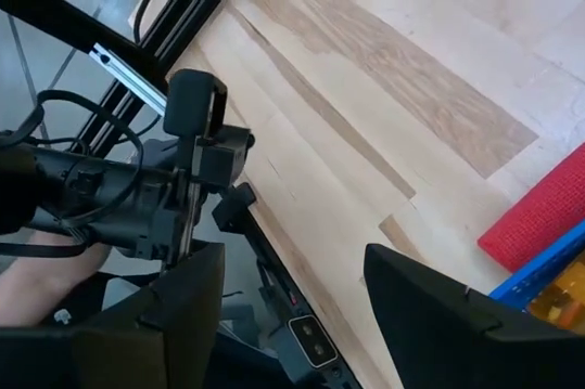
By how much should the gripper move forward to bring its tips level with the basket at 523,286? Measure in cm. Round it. 9
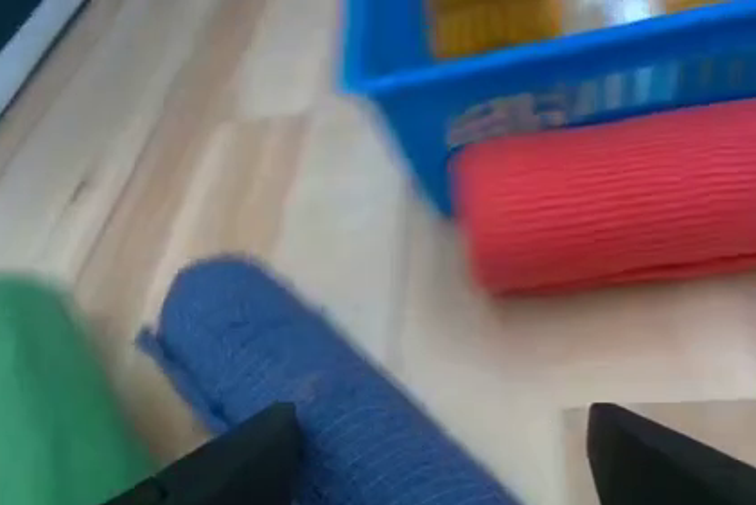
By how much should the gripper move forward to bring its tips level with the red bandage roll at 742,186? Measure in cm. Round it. 4
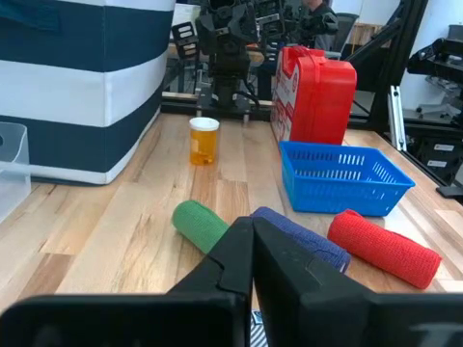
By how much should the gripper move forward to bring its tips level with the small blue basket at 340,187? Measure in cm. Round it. 25
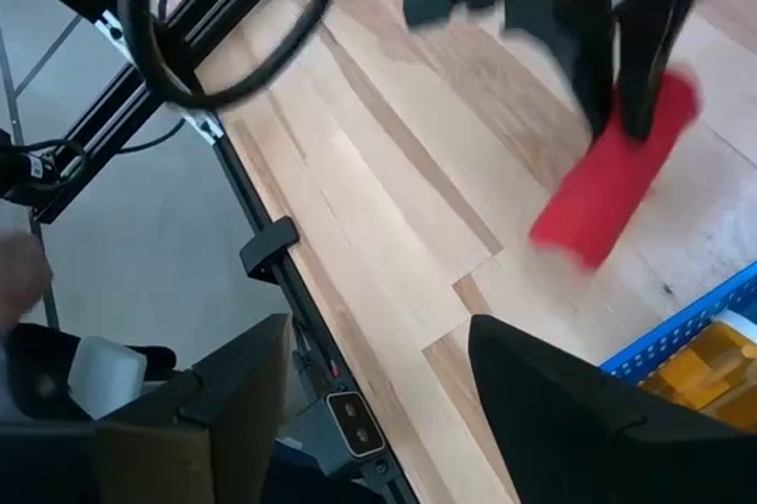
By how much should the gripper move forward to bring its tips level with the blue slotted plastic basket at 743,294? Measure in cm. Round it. 10
